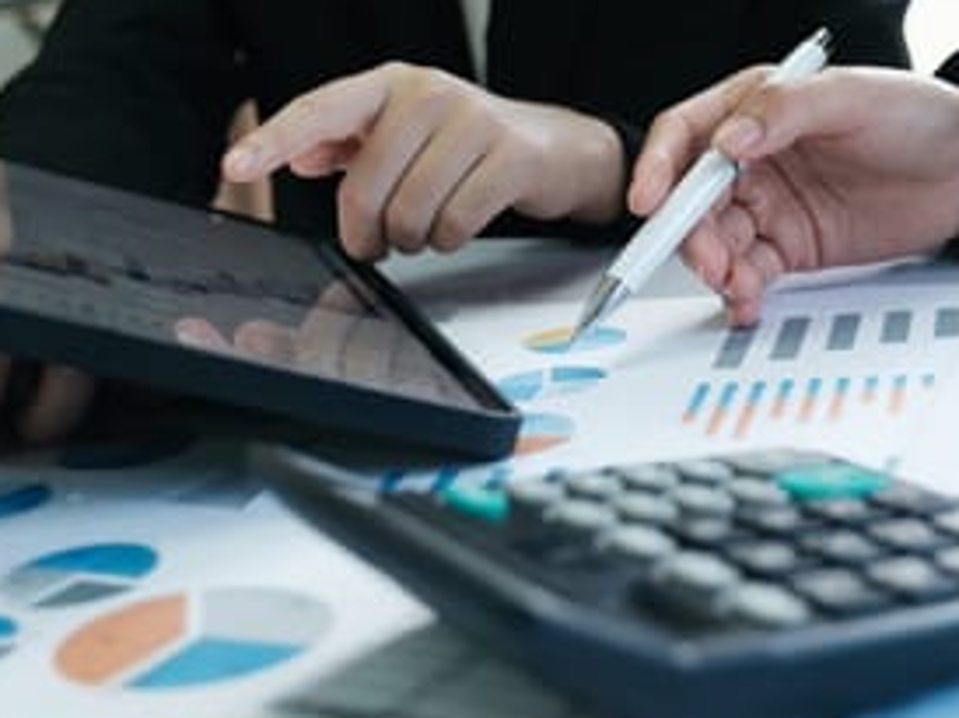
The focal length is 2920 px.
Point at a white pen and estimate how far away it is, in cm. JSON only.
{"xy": [684, 204], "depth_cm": 88.5}
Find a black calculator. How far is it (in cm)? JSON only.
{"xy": [719, 586], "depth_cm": 60.4}
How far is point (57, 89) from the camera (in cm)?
118.4
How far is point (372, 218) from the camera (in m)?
0.934
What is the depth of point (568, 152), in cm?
101.0
